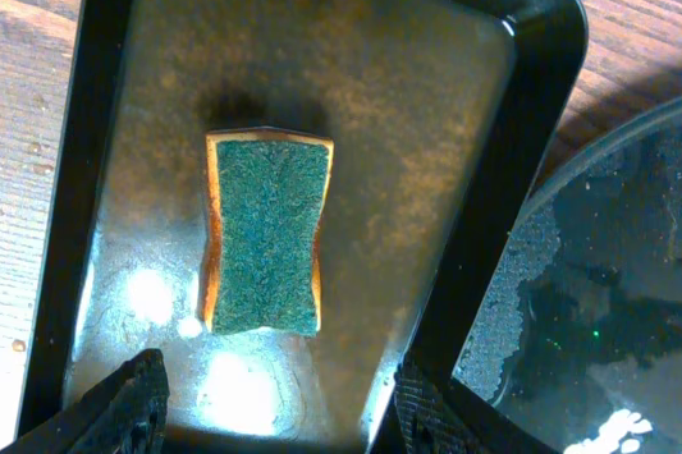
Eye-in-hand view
Quick check: fingertips to the small rectangular tray located at column 81, row 186, along the approach axis, how far in mm? Use a full sentence.
To be level with the small rectangular tray located at column 81, row 186, the gripper must still advance 92 millimeters.
hand lined up w/ the small rectangular tray located at column 81, row 186 to within 50 millimeters?
no
